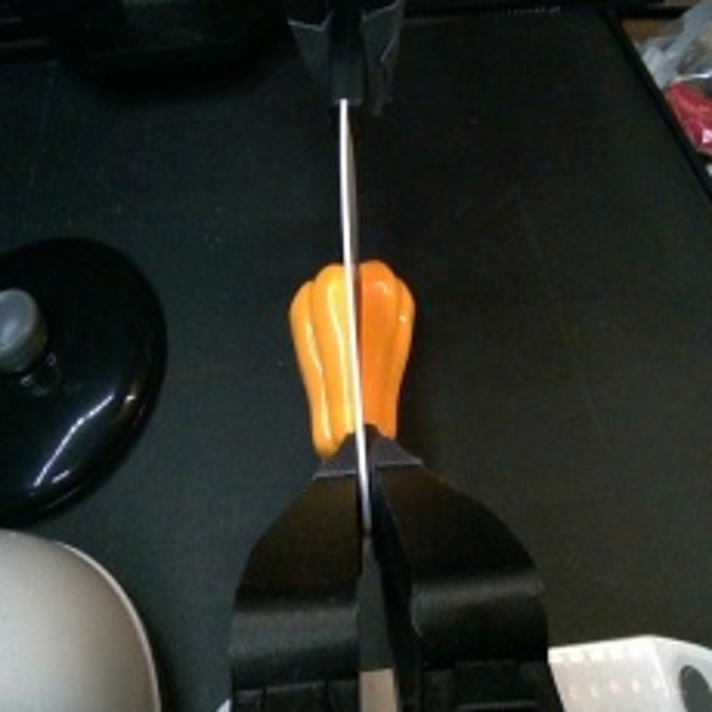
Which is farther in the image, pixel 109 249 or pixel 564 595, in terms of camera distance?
pixel 109 249

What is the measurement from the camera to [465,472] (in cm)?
18.9

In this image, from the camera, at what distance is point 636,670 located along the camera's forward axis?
146 mm

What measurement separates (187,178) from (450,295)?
0.142 metres

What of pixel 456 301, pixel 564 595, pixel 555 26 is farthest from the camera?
pixel 555 26

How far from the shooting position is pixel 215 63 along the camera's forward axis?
0.290 m

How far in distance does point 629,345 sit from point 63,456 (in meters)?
0.236

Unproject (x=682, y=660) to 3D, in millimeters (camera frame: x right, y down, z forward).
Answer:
(101, 71, 147)

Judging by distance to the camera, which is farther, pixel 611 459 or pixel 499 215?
pixel 499 215

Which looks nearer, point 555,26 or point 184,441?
point 184,441

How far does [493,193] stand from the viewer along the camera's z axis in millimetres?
250

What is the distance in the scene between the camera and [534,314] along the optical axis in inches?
8.65

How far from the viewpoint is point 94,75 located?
28.7 centimetres

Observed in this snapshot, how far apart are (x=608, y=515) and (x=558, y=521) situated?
0.019m

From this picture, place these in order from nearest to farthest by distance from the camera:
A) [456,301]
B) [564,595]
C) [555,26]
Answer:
[564,595]
[456,301]
[555,26]

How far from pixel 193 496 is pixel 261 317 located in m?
0.066

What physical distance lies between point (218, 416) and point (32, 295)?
9.4 centimetres

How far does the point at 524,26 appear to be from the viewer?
0.312m

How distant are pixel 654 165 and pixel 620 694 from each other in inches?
8.17

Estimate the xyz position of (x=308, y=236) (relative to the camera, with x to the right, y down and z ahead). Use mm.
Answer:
(-23, -43, 236)

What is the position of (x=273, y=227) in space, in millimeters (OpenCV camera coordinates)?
(-40, -47, 239)

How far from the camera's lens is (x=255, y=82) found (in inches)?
11.16

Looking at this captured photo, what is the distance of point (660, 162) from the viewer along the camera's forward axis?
10.27 inches
